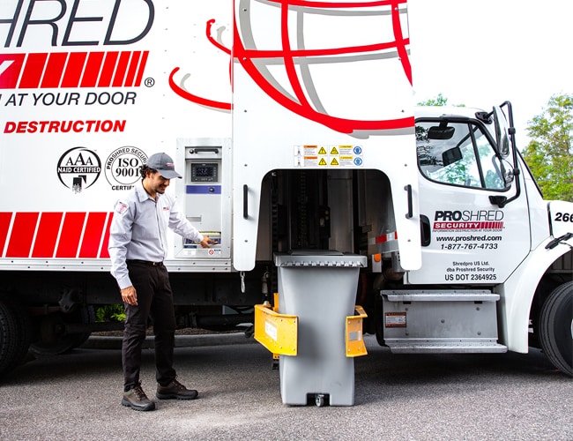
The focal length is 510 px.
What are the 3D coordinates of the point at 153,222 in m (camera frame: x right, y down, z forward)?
(-1.02, 0.02, 3.89)

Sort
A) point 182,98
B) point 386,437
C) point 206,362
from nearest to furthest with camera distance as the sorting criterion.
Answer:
point 386,437 → point 182,98 → point 206,362

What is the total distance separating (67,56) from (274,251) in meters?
2.50

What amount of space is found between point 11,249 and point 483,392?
162 inches

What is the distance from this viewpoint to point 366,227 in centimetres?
500

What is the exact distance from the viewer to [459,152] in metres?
4.78

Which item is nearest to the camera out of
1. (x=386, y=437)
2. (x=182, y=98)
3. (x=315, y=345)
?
(x=386, y=437)

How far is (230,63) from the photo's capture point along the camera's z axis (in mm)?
4434

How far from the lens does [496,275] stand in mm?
4602

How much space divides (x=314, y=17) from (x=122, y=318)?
18.9 feet

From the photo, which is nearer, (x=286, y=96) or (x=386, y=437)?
(x=386, y=437)

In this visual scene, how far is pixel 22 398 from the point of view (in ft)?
13.7

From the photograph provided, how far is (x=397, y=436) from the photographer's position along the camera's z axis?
10.0 feet

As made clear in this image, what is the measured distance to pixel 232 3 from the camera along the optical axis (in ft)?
13.8

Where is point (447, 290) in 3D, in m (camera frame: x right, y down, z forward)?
(1.46, 0.64, 4.60)

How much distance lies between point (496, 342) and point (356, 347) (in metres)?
1.64

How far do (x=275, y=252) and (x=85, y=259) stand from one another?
5.31ft

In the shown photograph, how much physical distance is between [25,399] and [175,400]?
1.27 metres

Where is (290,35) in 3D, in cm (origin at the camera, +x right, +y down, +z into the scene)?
(3, -143, 392)

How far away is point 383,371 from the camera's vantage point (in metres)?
5.01

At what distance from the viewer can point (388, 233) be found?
14.5ft

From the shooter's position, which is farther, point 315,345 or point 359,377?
point 359,377
